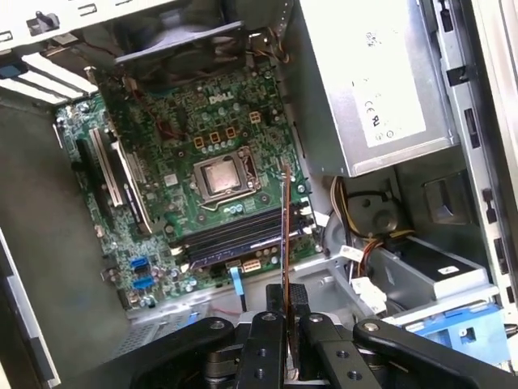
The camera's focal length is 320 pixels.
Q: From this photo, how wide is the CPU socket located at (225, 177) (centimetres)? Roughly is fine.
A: 7
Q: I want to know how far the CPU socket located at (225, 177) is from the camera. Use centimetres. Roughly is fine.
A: 36
